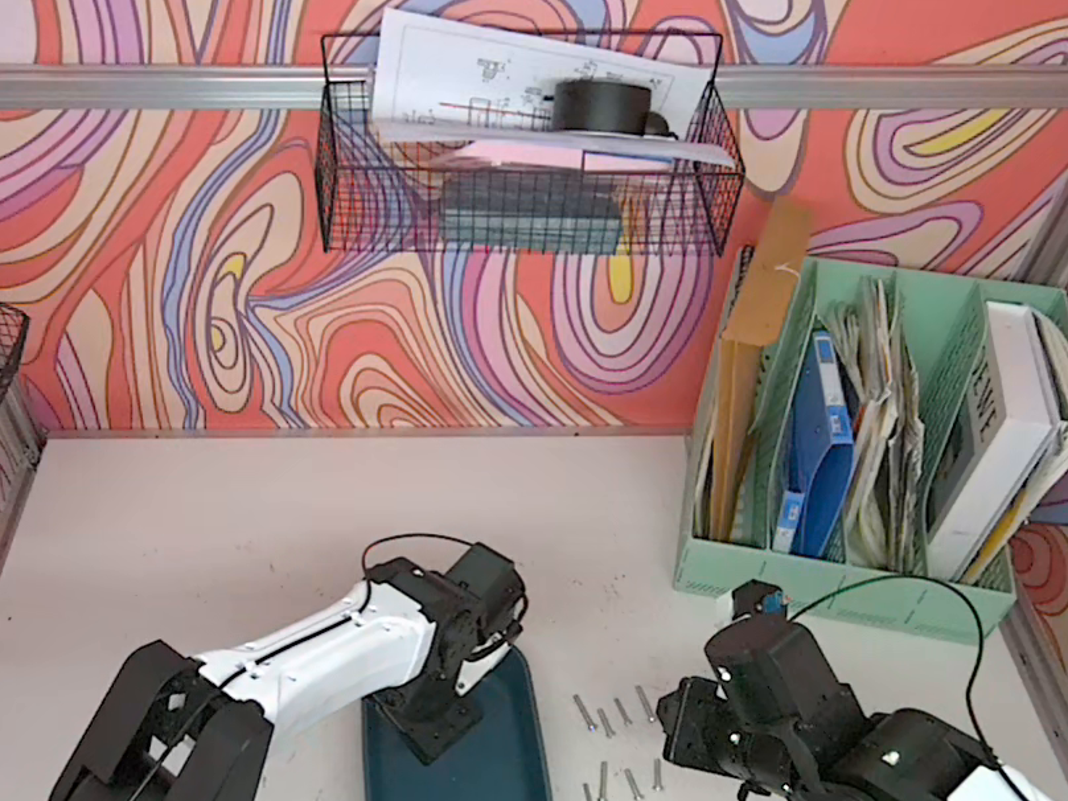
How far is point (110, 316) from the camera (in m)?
1.133
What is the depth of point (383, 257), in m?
1.080
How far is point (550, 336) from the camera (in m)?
1.168
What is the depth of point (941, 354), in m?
1.065
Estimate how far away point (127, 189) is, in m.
1.014
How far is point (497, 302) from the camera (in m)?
1.129
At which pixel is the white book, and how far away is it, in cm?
(1019, 414), 87.3 cm
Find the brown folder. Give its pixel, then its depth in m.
(771, 267), 0.894 m
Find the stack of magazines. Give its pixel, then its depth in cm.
(891, 530), 99.8 cm
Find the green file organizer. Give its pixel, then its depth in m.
(814, 483), 0.956 m
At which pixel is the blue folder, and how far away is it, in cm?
(826, 439), 91.9 cm
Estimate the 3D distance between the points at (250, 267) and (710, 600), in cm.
63.3
